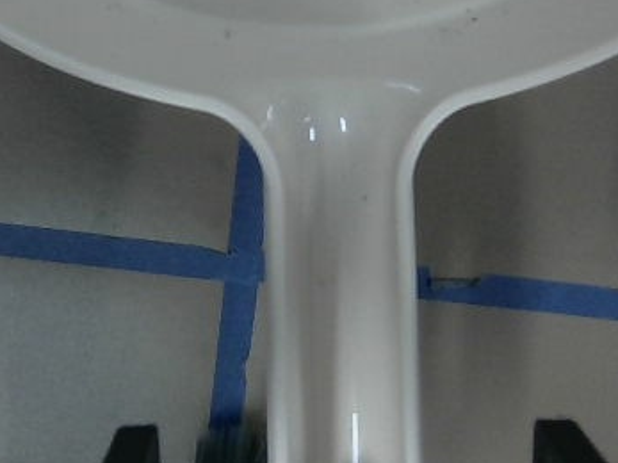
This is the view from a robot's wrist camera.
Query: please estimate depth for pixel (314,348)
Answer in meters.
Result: 0.173
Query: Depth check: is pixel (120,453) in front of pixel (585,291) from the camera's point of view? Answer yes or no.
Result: Yes
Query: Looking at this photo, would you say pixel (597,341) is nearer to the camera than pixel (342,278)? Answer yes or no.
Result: No
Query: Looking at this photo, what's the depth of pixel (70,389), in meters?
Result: 0.254
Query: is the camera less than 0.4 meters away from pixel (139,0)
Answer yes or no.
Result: Yes
